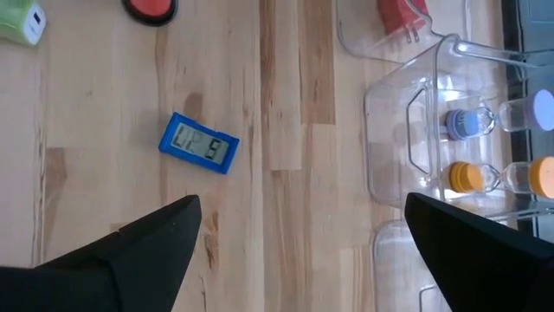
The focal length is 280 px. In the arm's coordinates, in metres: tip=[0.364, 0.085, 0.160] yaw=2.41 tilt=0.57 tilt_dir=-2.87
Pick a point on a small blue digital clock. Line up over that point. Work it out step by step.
Small blue digital clock: pixel (199, 142)
Where the gripper would land: (235, 193)
Offset right in the image ≈ -0.035 m
Offset up in the image ≈ 0.045 m
Image right, in the arm's axes = (cos(yaw), sin(yaw)) = (cos(2.41), sin(2.41)) = (-0.744, 0.668)
Image up, in the arm's axes = (-sin(yaw), cos(yaw)) = (-0.668, -0.744)
Move = offset right × image right + offset up × image up = -0.035 × (-0.744, 0.668) + 0.045 × (-0.668, -0.744) = (-0.004, -0.057) m
New position = tip + move = (0.364, 0.085) + (-0.004, -0.057) = (0.360, 0.028) m
Distance to move = √((-0.004)² + (-0.057)²) = 0.057 m
Lined up to begin with (within 0.02 m)? 0.057 ≥ 0.02, so no
